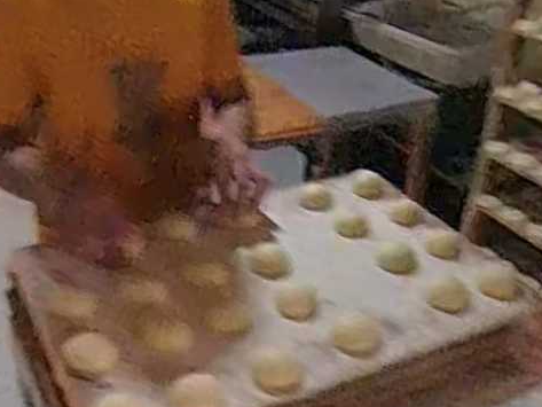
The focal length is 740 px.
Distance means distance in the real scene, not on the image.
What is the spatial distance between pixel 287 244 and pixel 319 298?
0.113 meters

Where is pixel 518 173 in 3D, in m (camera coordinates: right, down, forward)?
(0.771, -0.091, 2.303)

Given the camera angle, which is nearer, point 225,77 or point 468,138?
point 225,77

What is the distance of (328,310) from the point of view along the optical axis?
910 mm

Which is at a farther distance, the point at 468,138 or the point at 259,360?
the point at 468,138

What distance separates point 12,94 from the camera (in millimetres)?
1182

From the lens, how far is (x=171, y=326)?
86.5cm

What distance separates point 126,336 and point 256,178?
32.8 cm

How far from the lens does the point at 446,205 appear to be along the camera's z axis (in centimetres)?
246.8

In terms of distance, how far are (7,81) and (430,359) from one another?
766mm

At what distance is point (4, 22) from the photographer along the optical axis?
116.4 centimetres

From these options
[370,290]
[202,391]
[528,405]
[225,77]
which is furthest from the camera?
[225,77]

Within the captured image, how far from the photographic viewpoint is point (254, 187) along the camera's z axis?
1.079 m

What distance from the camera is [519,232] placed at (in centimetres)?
230.6

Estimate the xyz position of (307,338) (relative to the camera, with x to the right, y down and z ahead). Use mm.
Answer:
(44, 161, 871)

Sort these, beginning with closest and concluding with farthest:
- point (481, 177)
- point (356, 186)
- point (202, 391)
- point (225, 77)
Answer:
point (202, 391) → point (356, 186) → point (225, 77) → point (481, 177)

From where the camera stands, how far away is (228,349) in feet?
2.791

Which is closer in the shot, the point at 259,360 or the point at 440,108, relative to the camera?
the point at 259,360

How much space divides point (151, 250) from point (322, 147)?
1.766 metres

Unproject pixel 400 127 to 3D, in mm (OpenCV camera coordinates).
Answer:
(450, -259, 2588)

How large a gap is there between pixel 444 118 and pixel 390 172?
10.86 inches

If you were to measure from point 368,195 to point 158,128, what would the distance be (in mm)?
381

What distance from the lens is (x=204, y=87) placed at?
1.329 m
